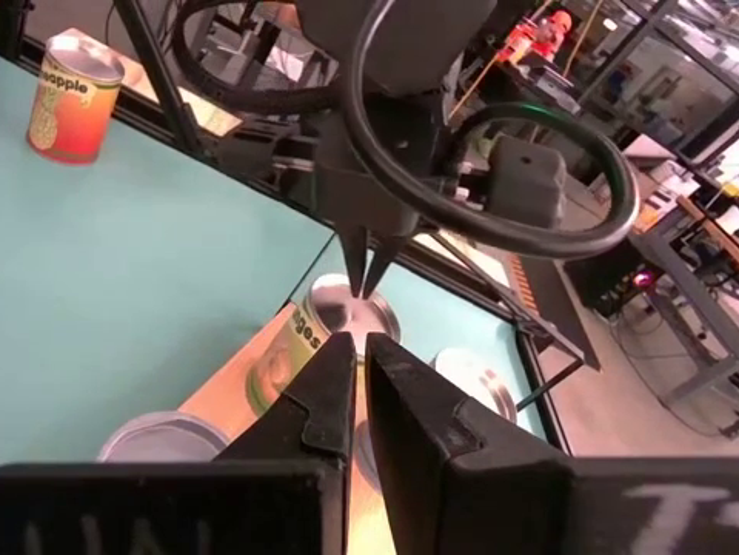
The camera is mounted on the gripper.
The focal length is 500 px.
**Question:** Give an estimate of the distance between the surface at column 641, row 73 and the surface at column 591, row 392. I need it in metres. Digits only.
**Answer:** 2.97

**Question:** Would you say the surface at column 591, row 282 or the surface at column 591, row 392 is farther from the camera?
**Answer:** surface at column 591, row 282

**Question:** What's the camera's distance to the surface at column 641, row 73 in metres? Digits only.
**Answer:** 4.32

